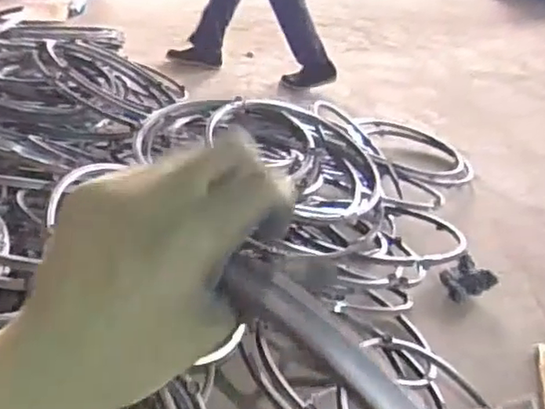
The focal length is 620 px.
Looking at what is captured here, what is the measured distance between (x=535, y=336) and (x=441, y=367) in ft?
1.200

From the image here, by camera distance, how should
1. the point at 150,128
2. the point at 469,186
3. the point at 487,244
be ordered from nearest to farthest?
the point at 150,128 < the point at 487,244 < the point at 469,186

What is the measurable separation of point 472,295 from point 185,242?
4.995 ft

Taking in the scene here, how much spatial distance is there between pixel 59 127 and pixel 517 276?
1.288 meters

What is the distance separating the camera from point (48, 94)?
5.837 ft

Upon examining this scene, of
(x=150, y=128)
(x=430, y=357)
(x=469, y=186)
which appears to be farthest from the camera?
(x=469, y=186)

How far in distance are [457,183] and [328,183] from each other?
0.699m

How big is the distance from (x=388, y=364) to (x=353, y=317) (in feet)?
0.407

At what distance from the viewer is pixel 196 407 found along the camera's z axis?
37.04 inches

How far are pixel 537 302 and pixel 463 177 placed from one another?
0.702 metres

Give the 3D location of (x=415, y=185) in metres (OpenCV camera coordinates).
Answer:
(0.461, -0.064, 2.043)

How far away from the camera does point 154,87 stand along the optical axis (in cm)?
197.8

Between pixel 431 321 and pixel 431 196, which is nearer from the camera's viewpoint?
pixel 431 321

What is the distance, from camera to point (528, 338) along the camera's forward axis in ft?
5.072

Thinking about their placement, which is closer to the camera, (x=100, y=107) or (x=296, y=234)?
(x=296, y=234)

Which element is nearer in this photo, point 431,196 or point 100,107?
point 100,107

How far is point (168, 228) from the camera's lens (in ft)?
0.805

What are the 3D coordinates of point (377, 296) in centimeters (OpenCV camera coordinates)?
(24.4, 21.3, 147.8)

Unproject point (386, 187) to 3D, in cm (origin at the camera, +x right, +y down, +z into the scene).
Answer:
(36.8, -5.8, 202.7)

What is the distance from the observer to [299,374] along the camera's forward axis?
1402mm

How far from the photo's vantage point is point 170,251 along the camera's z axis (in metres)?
0.245

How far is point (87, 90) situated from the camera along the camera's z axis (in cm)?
160.7

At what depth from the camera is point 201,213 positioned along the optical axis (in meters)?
0.245
